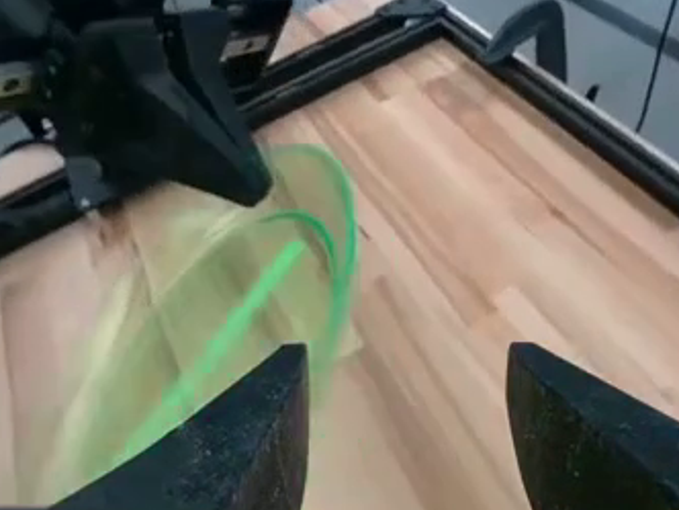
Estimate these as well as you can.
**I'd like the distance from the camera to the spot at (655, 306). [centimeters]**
45.2

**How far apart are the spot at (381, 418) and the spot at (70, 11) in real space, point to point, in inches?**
12.4

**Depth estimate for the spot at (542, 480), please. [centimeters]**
9.1

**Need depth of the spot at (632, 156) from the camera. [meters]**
0.531

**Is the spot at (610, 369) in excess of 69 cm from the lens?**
Nope.

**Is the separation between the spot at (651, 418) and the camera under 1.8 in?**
Nope.

